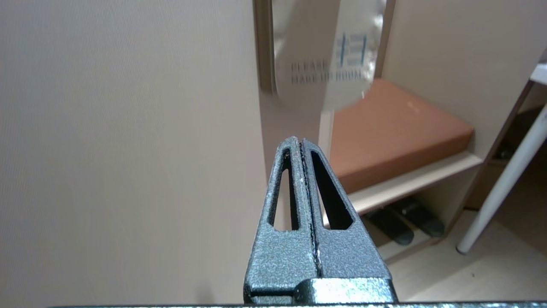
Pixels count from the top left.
is there a sign here
yes
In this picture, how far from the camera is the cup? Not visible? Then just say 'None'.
None
